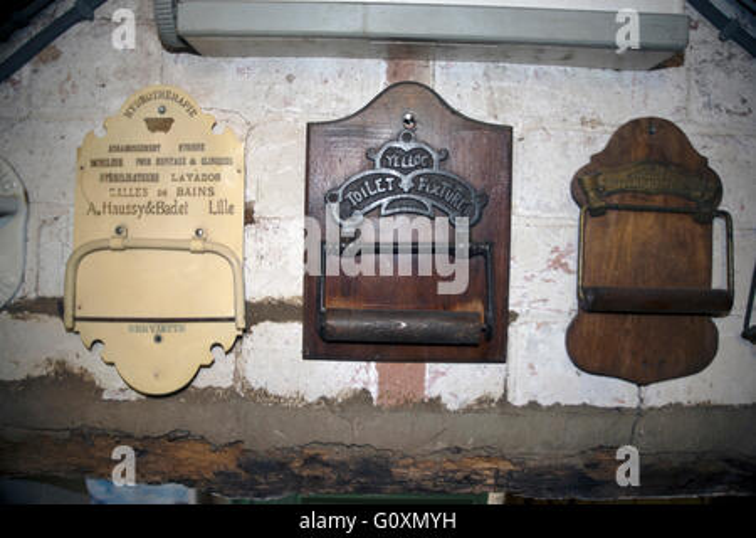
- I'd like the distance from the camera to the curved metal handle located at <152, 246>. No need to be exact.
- 43 cm
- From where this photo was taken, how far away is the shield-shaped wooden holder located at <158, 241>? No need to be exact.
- 43 cm
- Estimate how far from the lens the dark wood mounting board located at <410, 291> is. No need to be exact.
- 43 cm
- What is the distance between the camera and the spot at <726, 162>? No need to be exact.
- 45 cm
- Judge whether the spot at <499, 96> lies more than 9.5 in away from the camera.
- yes
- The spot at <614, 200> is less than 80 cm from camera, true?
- yes
